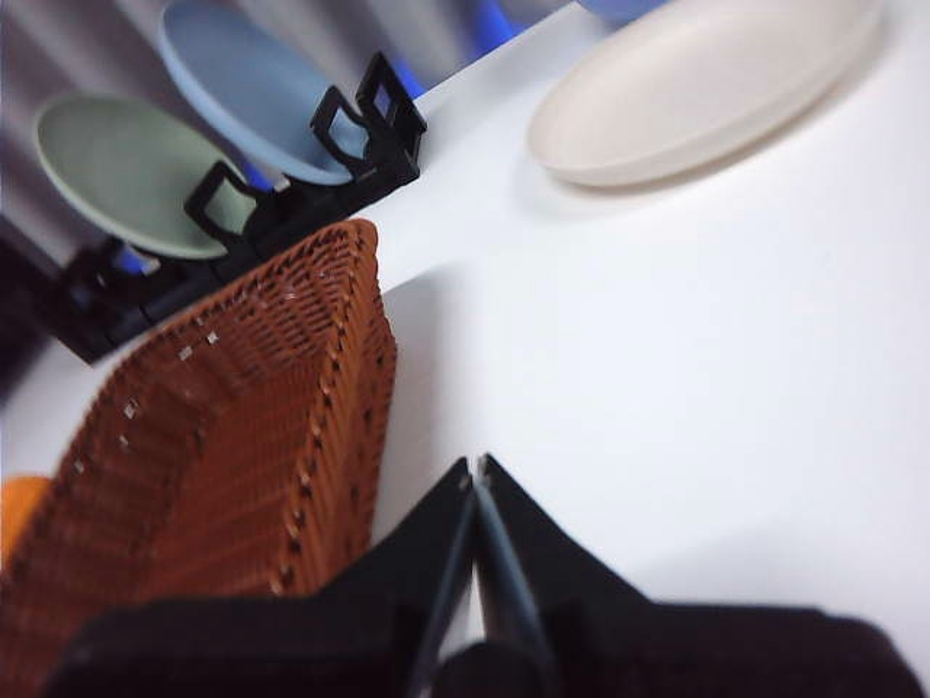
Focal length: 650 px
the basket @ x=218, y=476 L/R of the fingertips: left
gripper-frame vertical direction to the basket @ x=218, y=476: down
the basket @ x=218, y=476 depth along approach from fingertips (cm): 21.4
